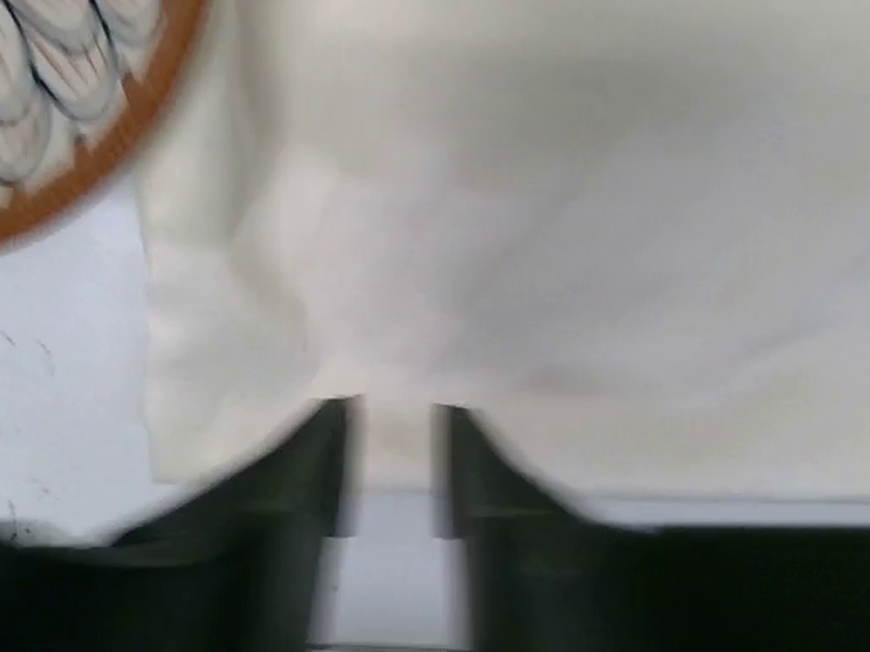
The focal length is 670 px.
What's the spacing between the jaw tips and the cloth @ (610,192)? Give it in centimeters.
10 cm
